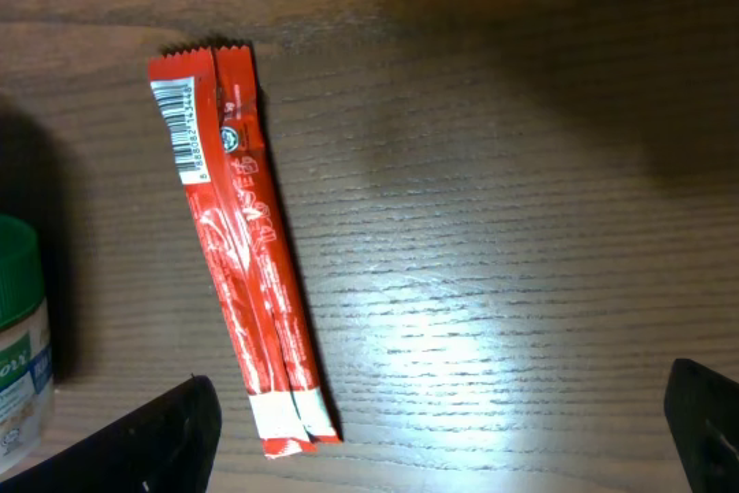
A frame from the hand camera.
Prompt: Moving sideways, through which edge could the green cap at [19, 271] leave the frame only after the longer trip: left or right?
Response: Right

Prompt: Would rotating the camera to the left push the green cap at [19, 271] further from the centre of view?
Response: No

